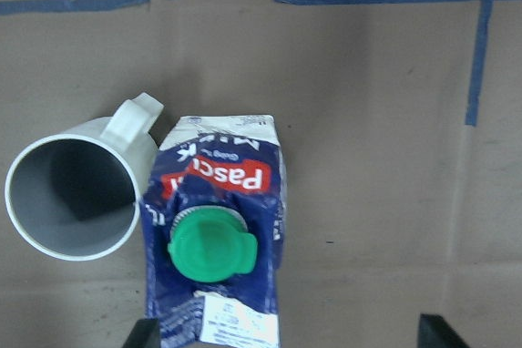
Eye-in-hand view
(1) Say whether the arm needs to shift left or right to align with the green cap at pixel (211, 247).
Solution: Left.
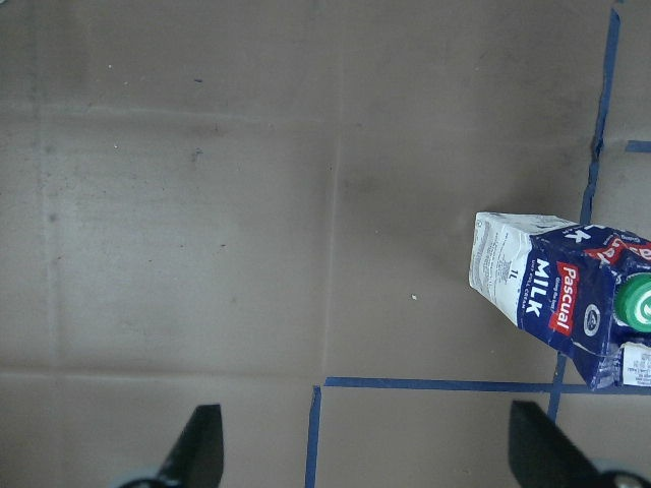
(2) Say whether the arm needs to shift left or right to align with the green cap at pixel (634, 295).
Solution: Right.
